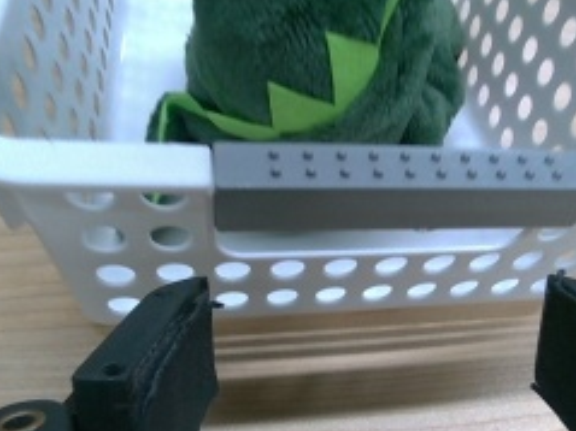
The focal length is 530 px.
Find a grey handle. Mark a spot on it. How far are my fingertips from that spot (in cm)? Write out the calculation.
Where the fingertips would meet: at (367, 316), depth ≈ 11.4 cm
Grey handle: at (403, 184), depth ≈ 9.9 cm
Ahead = object depth - fingertip depth = 9.9 - 11.4 = -1.5 cm
Right of the fingertips ≈ 0.6 cm
Down from the fingertips ≈ -2.6 cm
Straight-line distance = √(ahead² + right² + down²) = √((-1.5)² + 0.6² + (-2.6)²) = 3.1 cm
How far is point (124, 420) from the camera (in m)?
0.067
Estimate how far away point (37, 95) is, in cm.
12.4
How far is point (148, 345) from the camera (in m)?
0.074
